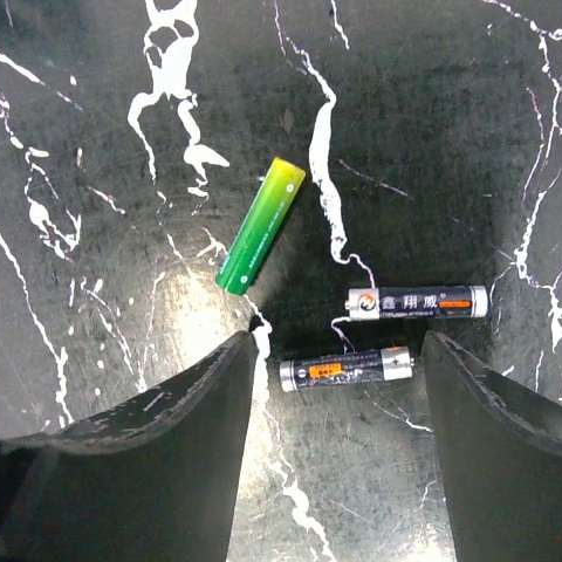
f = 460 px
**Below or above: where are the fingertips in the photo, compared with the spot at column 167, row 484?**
The fingertips appear above the spot at column 167, row 484 in the photo.

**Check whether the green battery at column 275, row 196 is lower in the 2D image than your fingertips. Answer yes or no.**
No.

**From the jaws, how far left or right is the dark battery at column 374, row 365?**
I'd say 1.1 centimetres to the right.

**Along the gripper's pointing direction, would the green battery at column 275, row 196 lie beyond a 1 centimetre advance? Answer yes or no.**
yes

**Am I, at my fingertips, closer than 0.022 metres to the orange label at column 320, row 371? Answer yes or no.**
yes

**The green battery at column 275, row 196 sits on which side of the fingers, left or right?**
The answer is left.

